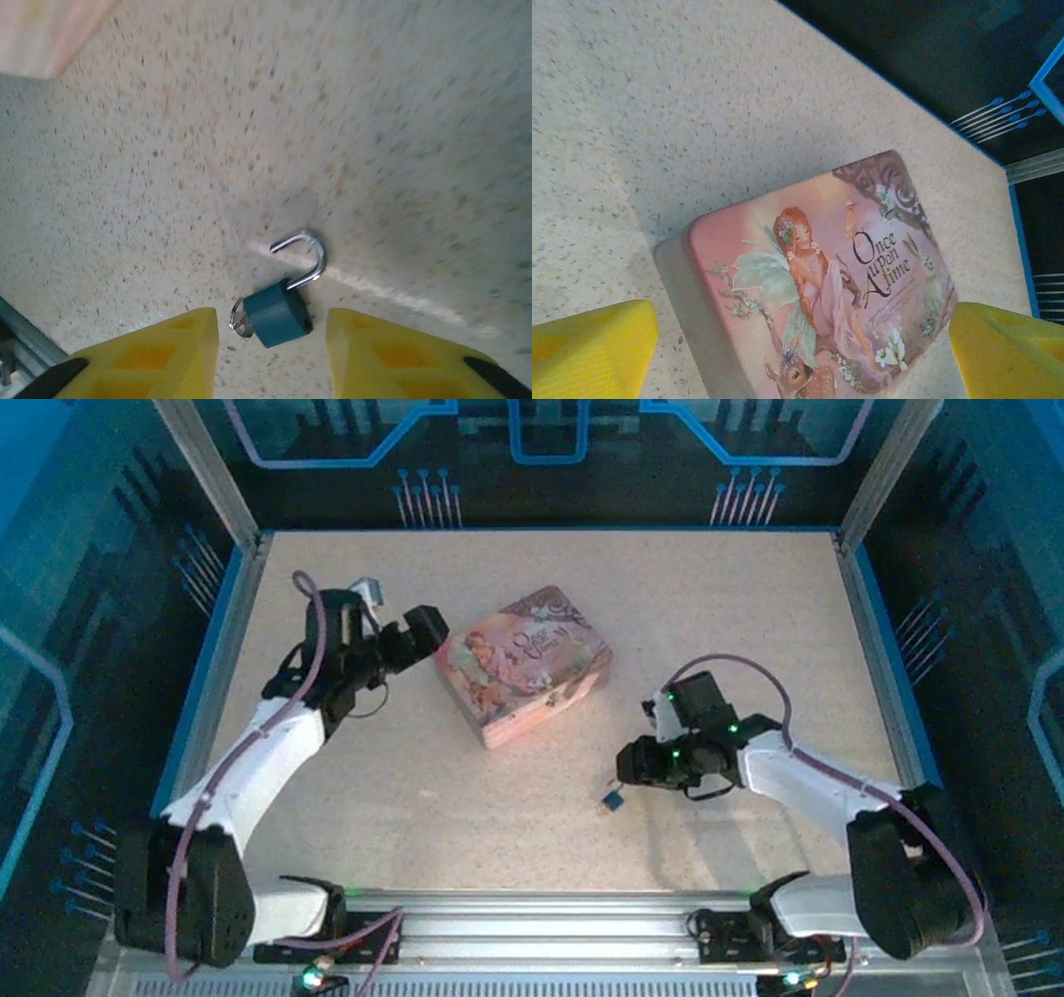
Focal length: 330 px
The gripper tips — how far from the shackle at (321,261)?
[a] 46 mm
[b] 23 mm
a
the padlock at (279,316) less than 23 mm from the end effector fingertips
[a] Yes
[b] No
b
